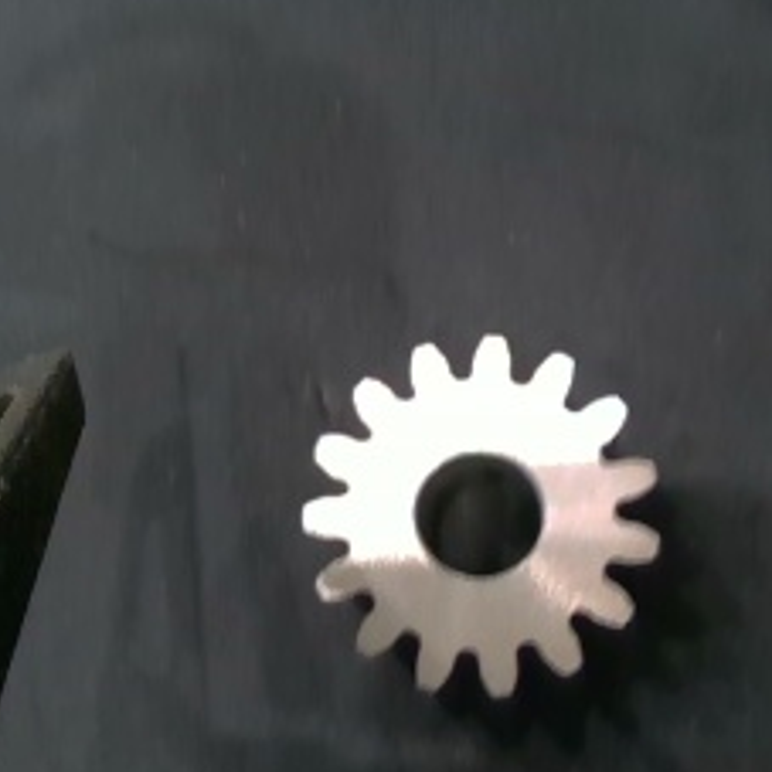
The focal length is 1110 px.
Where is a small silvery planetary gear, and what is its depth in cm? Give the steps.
Location: (477, 525)
Endpoints: (472, 359), (488, 688)
Apparent size = √((488 − 472)² + (688 − 359)²) = 329 px
Actual size ≈ 3.9 cm
Distance = focal length × actual size ÷ apparent size = 1110 × 3.9 ÷ 329 = 13.2 cm
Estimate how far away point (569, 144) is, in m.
0.16
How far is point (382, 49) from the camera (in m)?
0.17
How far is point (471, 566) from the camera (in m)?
0.14
